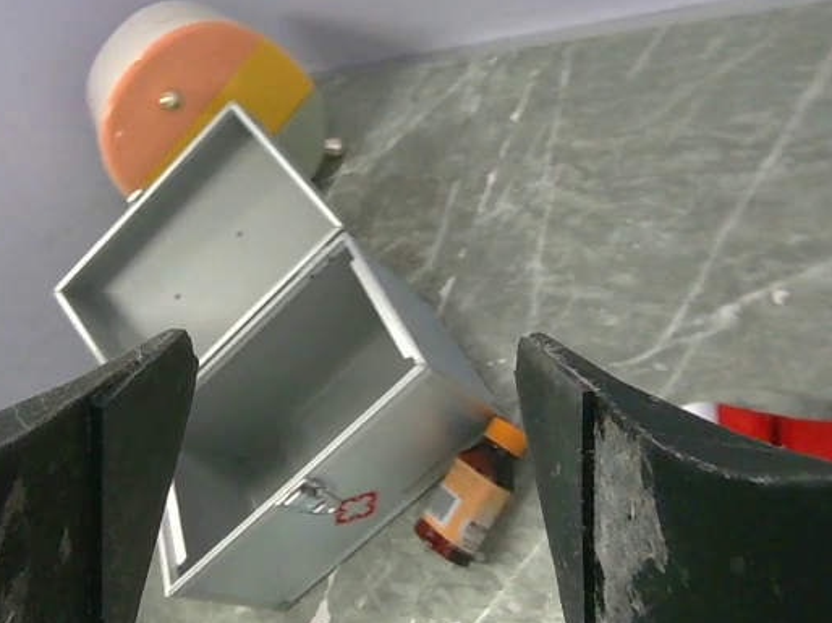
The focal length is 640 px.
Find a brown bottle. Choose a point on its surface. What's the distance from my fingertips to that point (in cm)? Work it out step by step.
Where the fingertips would meet: at (366, 334), depth ≈ 14.9 cm
Brown bottle: at (473, 492), depth ≈ 42.7 cm
Forward = object depth - fingertip depth = 42.7 - 14.9 = 27.8 cm
Right of the fingertips ≈ 6.6 cm
Down from the fingertips ≈ 13.8 cm
Straight-line distance = sqrt(forward^2 + right^2 + down^2) = sqrt(27.8^2 + 6.6^2 + 13.8^2) = 31.7 cm
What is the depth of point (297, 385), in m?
0.596
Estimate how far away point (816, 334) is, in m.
0.385
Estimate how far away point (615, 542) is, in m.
0.083
